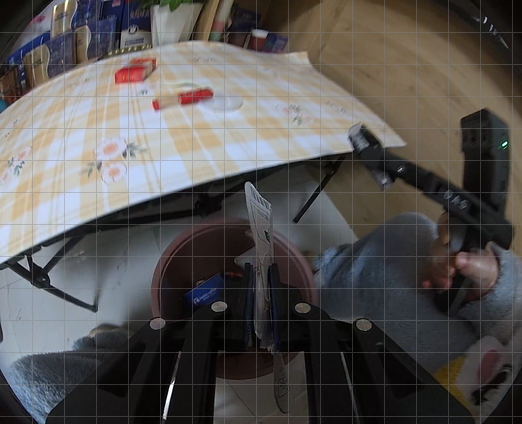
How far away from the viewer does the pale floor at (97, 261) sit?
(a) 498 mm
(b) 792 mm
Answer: a
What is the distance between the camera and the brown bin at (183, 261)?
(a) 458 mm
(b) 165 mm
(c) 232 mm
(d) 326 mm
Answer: d
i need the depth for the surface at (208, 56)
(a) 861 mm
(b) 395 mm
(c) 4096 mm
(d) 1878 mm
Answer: b
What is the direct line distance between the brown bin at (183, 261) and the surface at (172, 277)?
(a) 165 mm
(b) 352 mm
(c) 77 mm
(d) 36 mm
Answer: d
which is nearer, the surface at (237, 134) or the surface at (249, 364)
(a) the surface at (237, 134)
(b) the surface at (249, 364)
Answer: a
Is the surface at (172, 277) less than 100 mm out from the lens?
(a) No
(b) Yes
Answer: a
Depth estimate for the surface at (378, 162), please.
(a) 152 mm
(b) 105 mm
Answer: a
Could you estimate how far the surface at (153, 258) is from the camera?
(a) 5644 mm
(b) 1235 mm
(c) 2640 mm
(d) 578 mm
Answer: d
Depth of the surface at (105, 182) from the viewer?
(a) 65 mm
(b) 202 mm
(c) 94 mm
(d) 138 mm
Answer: d
